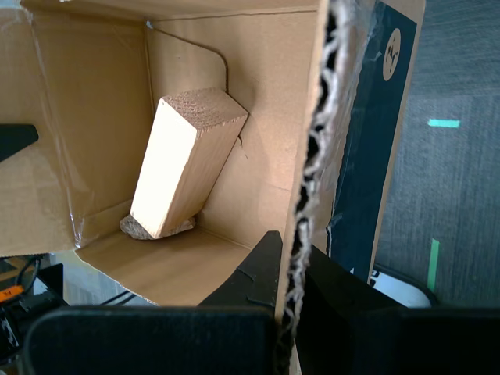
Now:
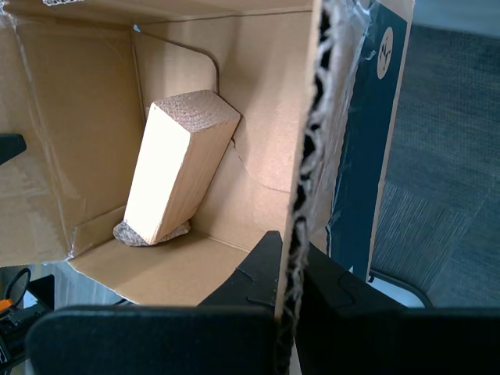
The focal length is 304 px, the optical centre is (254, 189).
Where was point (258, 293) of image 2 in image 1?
on the gripper
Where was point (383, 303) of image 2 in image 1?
on the gripper
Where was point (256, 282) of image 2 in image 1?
on the gripper
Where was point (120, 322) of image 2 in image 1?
on the gripper
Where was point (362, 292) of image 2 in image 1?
on the gripper
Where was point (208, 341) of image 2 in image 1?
on the gripper
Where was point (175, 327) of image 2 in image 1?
on the gripper
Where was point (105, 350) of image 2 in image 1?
on the gripper
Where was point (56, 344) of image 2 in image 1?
on the gripper
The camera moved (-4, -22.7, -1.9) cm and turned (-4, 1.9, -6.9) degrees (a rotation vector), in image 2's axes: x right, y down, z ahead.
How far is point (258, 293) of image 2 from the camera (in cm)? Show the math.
In image 1: it moves with the camera, so can't triangulate
Depth ≈ 6.2 cm
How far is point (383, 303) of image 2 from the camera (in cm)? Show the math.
In image 1: it moves with the camera, so can't triangulate
Depth ≈ 5.8 cm
